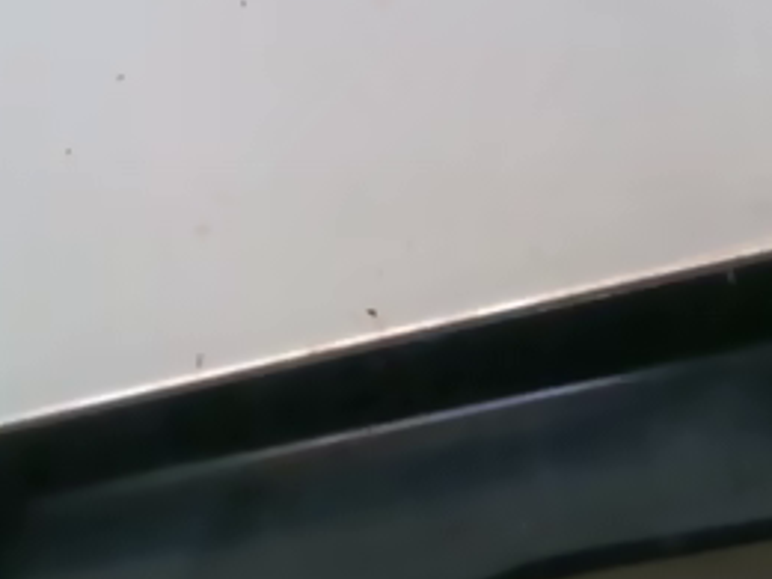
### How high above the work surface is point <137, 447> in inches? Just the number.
0.7

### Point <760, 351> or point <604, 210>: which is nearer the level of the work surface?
point <760, 351>

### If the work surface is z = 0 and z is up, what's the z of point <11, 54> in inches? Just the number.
8.9

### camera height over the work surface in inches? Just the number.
9.6

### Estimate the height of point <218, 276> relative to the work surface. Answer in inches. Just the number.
3.9

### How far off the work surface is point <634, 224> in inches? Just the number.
3.0

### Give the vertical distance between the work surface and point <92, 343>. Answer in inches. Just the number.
3.1

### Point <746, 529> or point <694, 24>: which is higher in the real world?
point <694, 24>

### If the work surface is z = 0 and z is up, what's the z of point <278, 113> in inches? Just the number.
6.7

